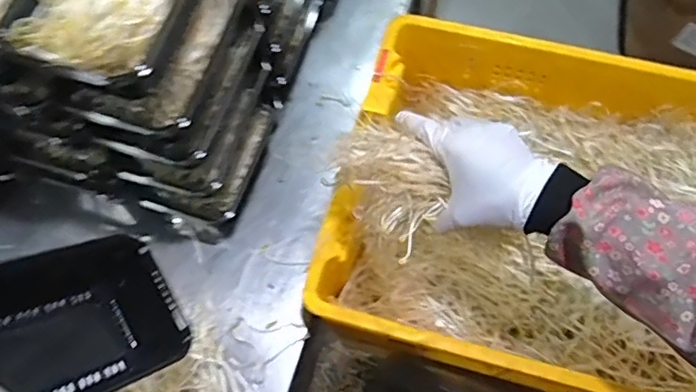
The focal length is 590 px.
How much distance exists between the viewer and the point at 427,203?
502 mm

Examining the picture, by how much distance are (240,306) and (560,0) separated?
5.162 feet

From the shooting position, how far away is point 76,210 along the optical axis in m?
0.776

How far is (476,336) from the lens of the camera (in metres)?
0.658

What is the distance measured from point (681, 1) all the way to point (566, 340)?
3.748ft

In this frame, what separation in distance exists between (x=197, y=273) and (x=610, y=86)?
0.562 m

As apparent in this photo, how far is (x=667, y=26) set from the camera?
1522 millimetres

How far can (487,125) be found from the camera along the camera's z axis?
1.626ft

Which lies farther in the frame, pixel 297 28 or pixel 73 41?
pixel 297 28

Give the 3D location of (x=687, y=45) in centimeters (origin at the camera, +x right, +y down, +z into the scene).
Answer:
(90.5, -40.0, 155.0)

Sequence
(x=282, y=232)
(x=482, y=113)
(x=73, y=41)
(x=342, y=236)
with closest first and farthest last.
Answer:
1. (x=73, y=41)
2. (x=342, y=236)
3. (x=282, y=232)
4. (x=482, y=113)

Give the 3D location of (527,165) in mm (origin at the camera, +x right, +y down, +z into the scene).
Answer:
(146, -25, 475)

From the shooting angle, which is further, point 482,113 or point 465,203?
point 482,113

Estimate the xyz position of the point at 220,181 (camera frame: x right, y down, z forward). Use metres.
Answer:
(-0.133, -0.015, 0.614)

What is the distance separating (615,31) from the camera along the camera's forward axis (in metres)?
1.800

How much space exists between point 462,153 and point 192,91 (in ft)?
0.775

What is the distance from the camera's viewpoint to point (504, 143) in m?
0.485

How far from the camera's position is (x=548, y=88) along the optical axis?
775 millimetres

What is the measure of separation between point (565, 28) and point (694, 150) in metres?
1.169

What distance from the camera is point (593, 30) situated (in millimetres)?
1810

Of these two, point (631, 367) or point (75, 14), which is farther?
point (631, 367)

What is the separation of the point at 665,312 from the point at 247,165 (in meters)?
0.443

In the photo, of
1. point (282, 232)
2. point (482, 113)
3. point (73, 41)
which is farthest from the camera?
point (482, 113)
